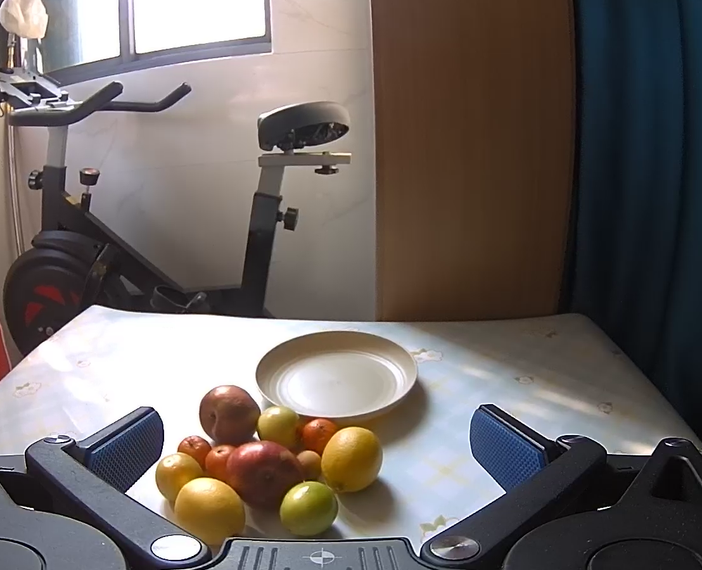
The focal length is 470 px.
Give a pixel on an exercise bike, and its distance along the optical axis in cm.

(135, 262), 109.5cm

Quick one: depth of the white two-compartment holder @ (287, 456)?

can't see any white two-compartment holder

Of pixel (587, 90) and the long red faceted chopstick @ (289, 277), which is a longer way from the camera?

long red faceted chopstick not visible

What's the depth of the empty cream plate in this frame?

58.7cm

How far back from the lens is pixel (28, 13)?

108.2cm

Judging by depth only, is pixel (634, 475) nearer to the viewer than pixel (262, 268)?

yes

